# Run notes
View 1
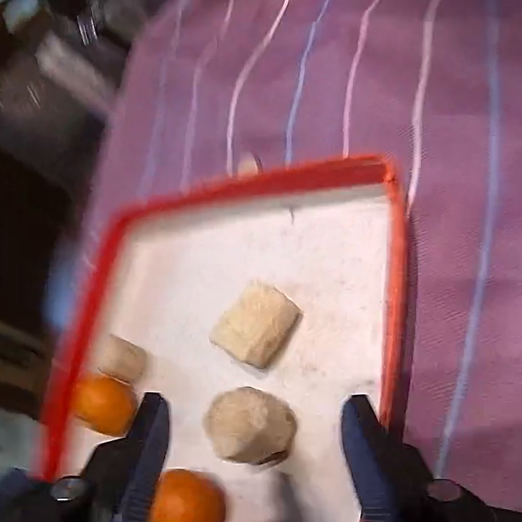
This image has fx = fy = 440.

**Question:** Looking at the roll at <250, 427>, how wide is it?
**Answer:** 3.9 centimetres.

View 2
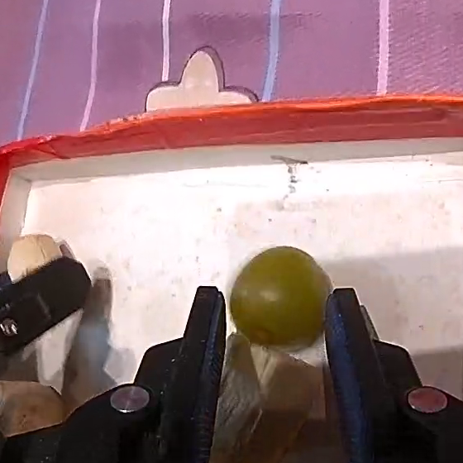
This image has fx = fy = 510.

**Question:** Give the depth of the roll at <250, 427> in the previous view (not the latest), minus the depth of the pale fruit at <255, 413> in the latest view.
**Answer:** 5.6 centimetres.

